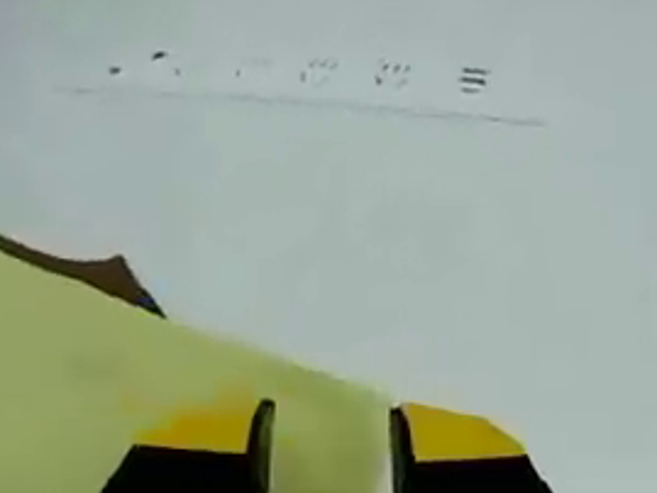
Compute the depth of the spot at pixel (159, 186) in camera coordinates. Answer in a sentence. The camera is separated from the spot at pixel (159, 186) by 22.7 cm.
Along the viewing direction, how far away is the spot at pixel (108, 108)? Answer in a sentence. Judging by eye, the spot at pixel (108, 108) is 28.1 cm from the camera.
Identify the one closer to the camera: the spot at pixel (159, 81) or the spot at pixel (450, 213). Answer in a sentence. Weighing the spot at pixel (159, 81) against the spot at pixel (450, 213) for camera distance, the nearer is the spot at pixel (450, 213).
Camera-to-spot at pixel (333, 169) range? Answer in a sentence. The distance between the camera and the spot at pixel (333, 169) comes out to 22.0 cm.
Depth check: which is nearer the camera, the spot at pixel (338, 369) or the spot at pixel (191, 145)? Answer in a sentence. Depth-wise, of the spot at pixel (338, 369) and the spot at pixel (191, 145), the nearer is the spot at pixel (338, 369).
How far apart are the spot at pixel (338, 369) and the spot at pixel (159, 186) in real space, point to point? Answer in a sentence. Between the spot at pixel (338, 369) and the spot at pixel (159, 186), the distance is 12.3 cm.
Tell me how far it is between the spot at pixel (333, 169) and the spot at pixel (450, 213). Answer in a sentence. The estimated distance from the spot at pixel (450, 213) to the spot at pixel (333, 169) is 5.5 cm.
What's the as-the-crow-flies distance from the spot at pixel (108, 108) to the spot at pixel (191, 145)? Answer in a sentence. The distance separating the spot at pixel (108, 108) and the spot at pixel (191, 145) is roughly 8.0 cm.
